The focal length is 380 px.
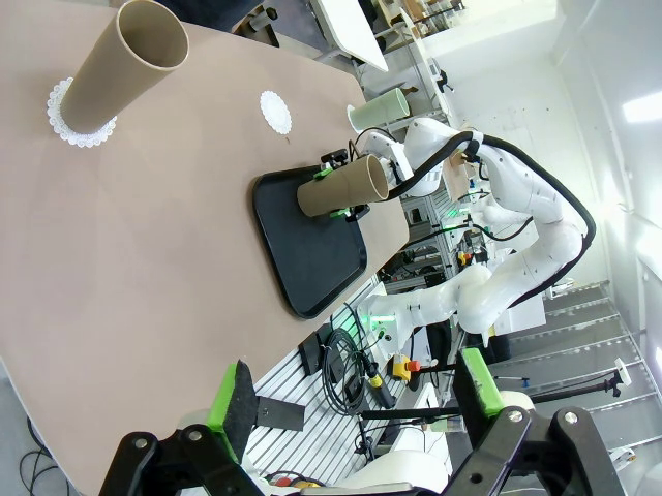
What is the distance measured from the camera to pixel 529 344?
13.853 feet

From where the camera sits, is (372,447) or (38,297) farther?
(372,447)

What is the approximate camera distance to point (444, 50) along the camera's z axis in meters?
3.570

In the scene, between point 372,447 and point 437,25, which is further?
point 437,25

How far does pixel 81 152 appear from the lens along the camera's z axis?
35.4 cm

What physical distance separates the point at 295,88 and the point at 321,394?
736 millimetres

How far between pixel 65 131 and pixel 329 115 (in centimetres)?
70.0

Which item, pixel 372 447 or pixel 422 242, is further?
pixel 422 242

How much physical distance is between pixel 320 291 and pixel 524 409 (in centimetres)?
62.7

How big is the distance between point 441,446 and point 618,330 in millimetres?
3957

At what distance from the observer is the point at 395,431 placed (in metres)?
1.097

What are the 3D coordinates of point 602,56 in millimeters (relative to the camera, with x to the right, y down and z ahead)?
(2884, -2064, 2786)

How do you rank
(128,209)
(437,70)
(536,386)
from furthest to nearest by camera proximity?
(536,386), (437,70), (128,209)

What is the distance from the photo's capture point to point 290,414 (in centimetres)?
74.9

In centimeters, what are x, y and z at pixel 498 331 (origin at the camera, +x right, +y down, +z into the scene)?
(115.6, 54.2, 234.7)

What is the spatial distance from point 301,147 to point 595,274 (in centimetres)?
514.5

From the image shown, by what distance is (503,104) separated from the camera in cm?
430.4

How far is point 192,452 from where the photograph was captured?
0.299 ft

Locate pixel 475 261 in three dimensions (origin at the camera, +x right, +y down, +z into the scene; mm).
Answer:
(1136, 78, 2762)

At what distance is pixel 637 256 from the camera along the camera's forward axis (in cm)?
325.3

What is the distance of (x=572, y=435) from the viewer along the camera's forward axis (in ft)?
0.246

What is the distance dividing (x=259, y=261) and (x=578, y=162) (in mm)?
4962

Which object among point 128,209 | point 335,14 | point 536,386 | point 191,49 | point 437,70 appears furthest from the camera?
point 536,386
